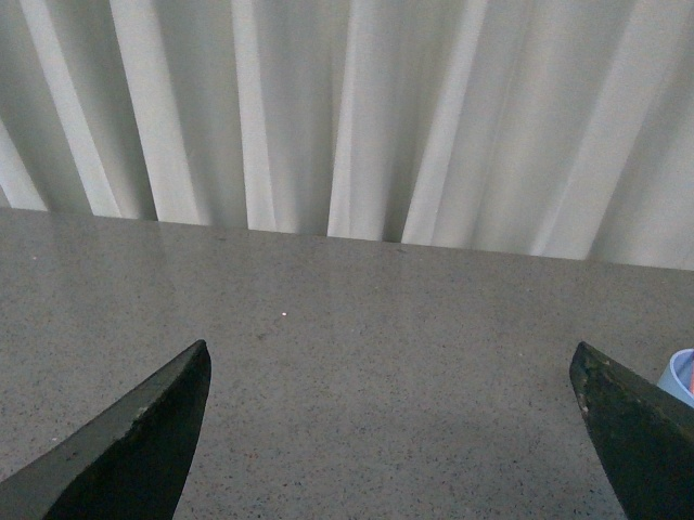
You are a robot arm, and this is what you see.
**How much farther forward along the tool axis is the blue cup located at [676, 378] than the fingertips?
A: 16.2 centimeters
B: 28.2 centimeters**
A

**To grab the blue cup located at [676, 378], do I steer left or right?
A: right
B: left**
A

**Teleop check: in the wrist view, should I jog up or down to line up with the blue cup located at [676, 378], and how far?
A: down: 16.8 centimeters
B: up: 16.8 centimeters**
A

